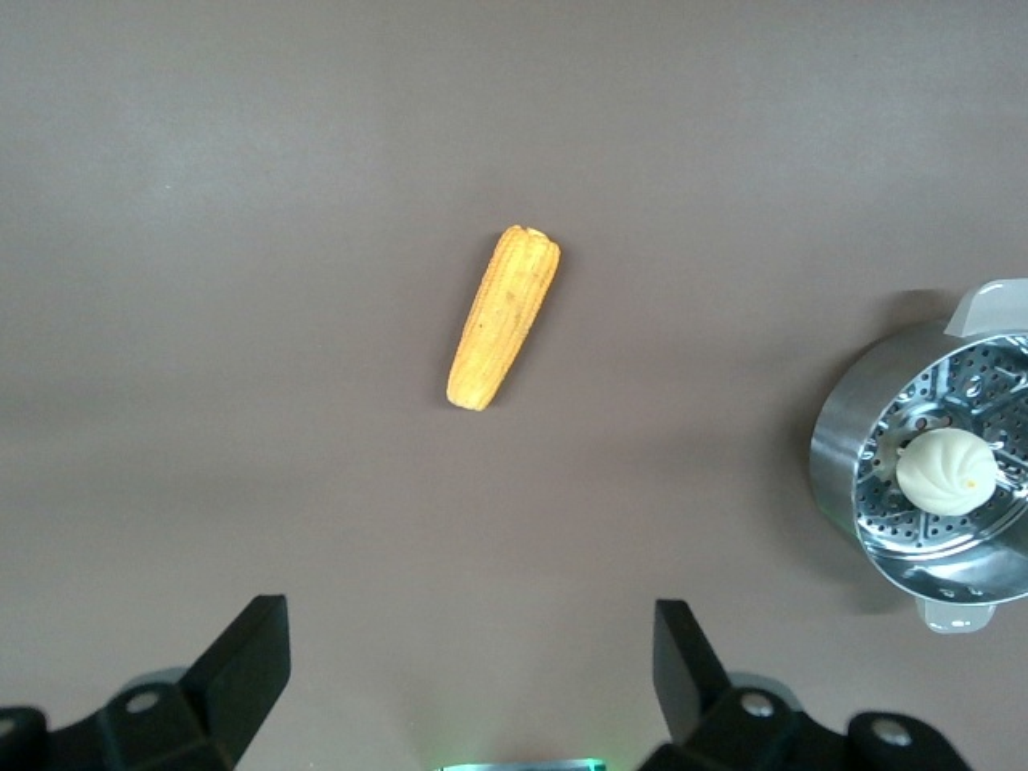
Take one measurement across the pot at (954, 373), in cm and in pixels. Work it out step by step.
True size ≈ 26.2 cm
Edge pixels: (918, 325), (918, 611)
Size in pixels = 611 - 325 = 286 px
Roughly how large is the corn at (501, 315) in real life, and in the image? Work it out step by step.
True size ≈ 15.5 cm
Edge pixels: (462, 407), (537, 232)
Size in pixels = sqrt((537 - 462)^2 + (407 - 232)^2) = 190 px
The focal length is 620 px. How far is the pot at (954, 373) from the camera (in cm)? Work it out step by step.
Distance = focal length * true size / size in pixels = 620 * 26.2 / 286 = 56.8 cm
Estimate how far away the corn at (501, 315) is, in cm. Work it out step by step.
Distance = focal length * true size / size in pixels = 620 * 15.5 / 190 = 50.6 cm
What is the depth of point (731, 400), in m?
0.562
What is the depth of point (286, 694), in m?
0.633
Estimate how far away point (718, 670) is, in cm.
11.6
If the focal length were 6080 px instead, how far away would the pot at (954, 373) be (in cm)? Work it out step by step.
Distance = focal length * true size / size in pixels = 6080 * 26.2 / 286 = 557.0 cm
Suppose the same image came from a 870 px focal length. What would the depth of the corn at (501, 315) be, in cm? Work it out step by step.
Distance = focal length * true size / size in pixels = 870 * 15.5 / 190 = 71.0 cm
